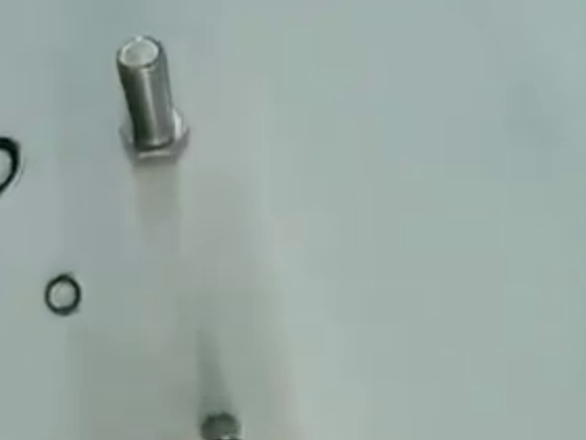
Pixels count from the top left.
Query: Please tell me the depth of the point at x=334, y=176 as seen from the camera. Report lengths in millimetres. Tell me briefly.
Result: The point at x=334, y=176 sits 223 mm from the camera.
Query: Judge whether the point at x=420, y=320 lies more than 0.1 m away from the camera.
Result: Yes.
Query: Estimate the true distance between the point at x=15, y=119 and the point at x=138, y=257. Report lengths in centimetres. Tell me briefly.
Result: Going straight from the point at x=15, y=119 to the point at x=138, y=257 covers 10.7 cm.
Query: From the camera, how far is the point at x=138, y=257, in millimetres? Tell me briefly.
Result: From the viewpoint of this photo, the point at x=138, y=257 is 189 mm away.
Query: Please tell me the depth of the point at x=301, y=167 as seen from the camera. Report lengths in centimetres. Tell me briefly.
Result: The point at x=301, y=167 lies at roughly 22.1 cm from the camera.
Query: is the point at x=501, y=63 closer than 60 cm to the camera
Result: Yes.
